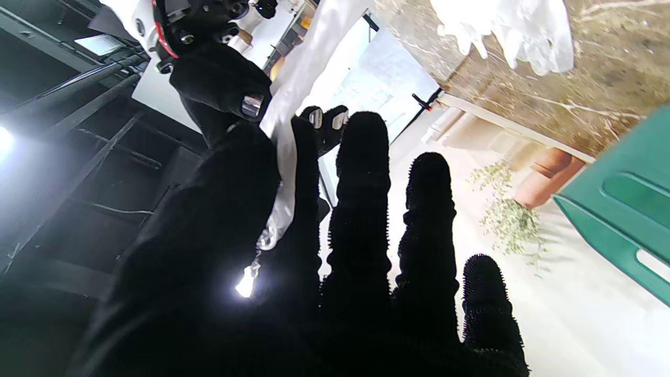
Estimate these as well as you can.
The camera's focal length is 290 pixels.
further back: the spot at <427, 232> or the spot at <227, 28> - The spot at <227, 28>
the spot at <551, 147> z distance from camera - 0.694 meters
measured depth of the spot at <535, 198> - 0.671 meters
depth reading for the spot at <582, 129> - 0.492 meters
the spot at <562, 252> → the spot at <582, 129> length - 0.260 meters
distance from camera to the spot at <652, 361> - 0.438 meters
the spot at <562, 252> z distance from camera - 0.593 meters
